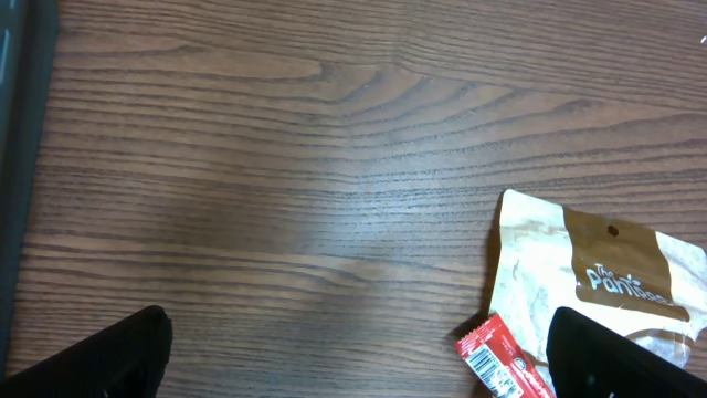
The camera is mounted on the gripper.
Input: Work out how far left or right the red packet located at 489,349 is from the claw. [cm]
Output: right by 8.1 centimeters
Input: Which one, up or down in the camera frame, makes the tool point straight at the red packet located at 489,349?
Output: down
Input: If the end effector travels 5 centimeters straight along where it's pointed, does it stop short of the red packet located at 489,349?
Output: yes
